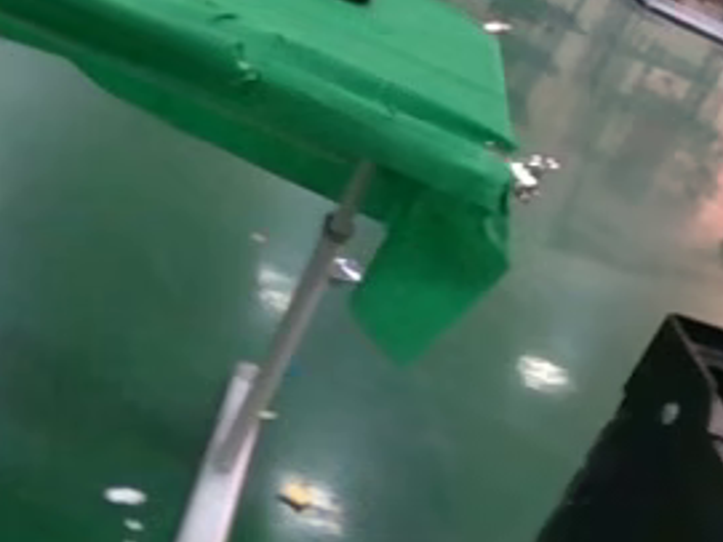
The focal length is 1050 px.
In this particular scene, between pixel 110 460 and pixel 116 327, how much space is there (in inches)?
13.19

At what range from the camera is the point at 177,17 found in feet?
3.258

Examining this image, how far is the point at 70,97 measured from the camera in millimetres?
2481

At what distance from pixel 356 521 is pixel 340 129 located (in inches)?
33.18

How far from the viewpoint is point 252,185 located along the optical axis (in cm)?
248.0

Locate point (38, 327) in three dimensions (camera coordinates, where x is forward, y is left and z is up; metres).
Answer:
(1.742, 0.519, -0.093)

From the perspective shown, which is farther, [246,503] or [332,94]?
[246,503]

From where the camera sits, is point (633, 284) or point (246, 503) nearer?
point (246, 503)

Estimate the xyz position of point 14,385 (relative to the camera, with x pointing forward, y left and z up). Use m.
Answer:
(1.604, 0.515, -0.173)

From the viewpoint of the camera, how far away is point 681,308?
301.6 centimetres

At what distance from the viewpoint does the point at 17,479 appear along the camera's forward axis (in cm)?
144.7

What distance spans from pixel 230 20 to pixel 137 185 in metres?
1.290

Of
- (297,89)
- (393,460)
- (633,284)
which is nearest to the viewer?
(297,89)

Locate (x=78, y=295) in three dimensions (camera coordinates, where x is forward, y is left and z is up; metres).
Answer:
(1.862, 0.486, -0.044)

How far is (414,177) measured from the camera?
1.009m

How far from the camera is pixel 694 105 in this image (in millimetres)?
5330

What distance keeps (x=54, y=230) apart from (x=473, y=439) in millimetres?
873

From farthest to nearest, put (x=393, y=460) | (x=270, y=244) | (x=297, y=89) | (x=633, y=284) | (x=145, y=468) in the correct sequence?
(x=633, y=284) → (x=270, y=244) → (x=393, y=460) → (x=145, y=468) → (x=297, y=89)

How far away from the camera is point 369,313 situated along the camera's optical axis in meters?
1.123

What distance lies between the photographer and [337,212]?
1365 mm

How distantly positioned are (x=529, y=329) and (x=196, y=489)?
3.783 feet

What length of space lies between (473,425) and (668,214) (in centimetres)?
194.3

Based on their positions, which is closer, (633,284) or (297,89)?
(297,89)
